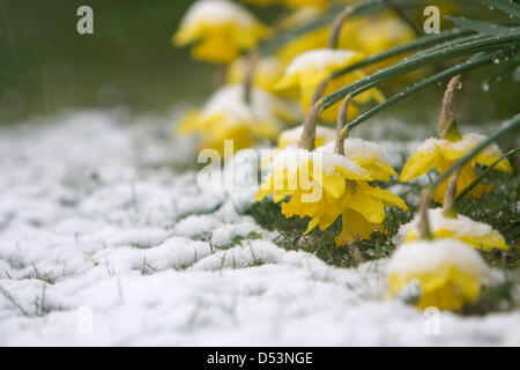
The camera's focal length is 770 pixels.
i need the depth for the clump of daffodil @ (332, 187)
That's 62.2 cm.
